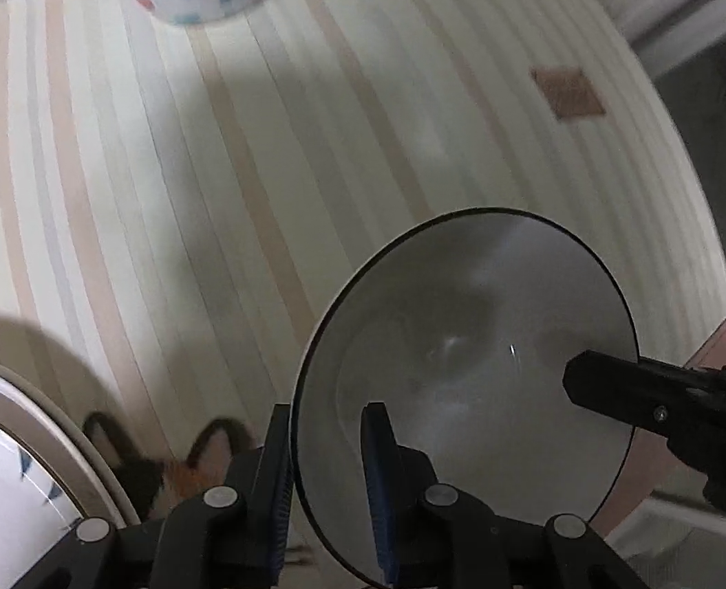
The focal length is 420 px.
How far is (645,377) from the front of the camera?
13.5cm

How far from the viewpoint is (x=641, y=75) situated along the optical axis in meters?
0.34

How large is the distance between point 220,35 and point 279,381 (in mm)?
217

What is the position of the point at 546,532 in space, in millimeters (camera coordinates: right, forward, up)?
(35, 65, -44)

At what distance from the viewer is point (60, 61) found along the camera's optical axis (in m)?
0.19

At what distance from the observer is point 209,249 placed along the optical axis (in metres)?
0.21

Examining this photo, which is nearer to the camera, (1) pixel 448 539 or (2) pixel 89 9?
(1) pixel 448 539

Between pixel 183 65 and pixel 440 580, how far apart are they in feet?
0.90

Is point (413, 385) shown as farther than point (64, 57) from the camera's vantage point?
No

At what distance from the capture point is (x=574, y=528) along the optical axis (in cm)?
6.3

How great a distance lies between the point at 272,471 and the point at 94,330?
0.16m

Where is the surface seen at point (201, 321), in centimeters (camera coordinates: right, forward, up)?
(-8.1, 20.3, -1.3)

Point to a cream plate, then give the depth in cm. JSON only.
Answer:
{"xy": [70, 426], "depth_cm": 16.7}

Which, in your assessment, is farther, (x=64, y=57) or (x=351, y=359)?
(x=64, y=57)

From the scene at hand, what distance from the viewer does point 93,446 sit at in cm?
18.0

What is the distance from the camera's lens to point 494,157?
26.3 centimetres

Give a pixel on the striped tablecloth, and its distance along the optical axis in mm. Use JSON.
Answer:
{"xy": [46, 168], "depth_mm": 187}

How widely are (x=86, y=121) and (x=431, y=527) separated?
0.854ft

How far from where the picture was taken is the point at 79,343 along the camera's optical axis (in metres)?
0.18
